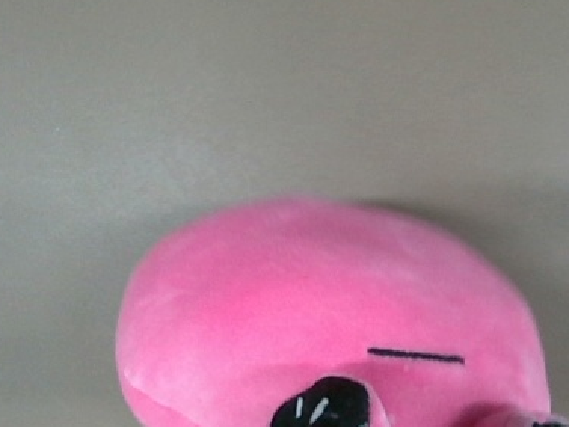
Between pixel (489, 210) and pixel (251, 397), the one more in the foreground is pixel (251, 397).
Between pixel (501, 122) and the pink toy at (317, 297), the one more in the foreground is the pink toy at (317, 297).
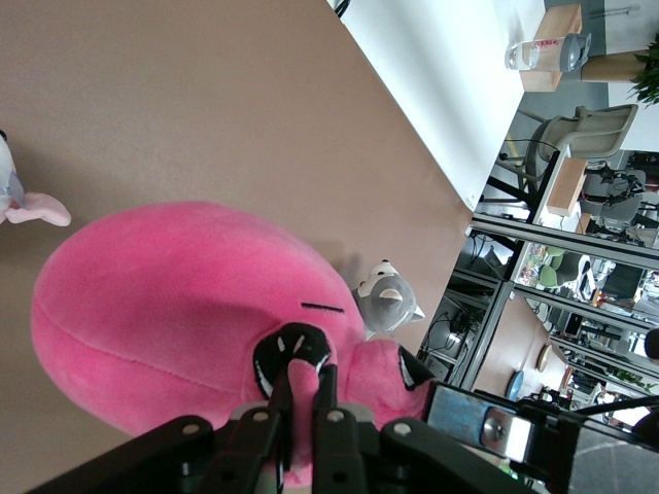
Between pixel (623, 454) and the toy at (186, 298), the one more in the foreground is the toy at (186, 298).
Between pixel (64, 378) and pixel (442, 45), the one more in the foreground is pixel (64, 378).
